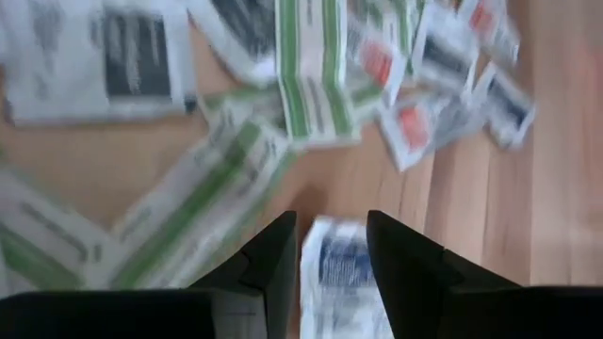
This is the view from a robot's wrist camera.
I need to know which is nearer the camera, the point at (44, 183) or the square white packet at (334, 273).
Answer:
point at (44, 183)
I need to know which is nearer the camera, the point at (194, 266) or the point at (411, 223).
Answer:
point at (194, 266)
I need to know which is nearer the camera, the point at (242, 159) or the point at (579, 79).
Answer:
point at (242, 159)
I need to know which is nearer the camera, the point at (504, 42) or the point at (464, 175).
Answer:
point at (464, 175)
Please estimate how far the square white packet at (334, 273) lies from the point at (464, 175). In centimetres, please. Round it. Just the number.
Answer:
10
